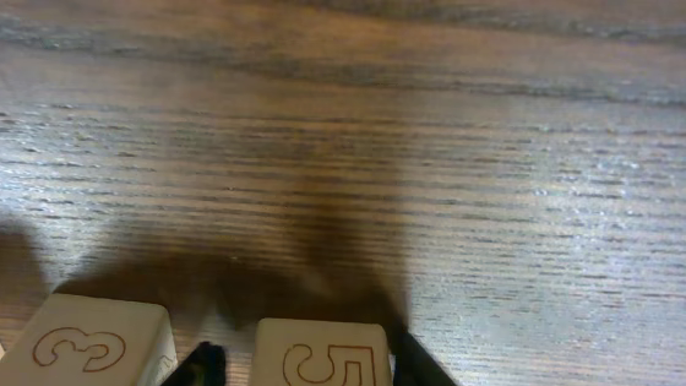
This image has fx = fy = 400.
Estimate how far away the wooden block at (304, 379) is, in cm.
7.7
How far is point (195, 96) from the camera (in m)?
0.07
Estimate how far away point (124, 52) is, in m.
0.06
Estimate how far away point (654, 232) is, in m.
0.07
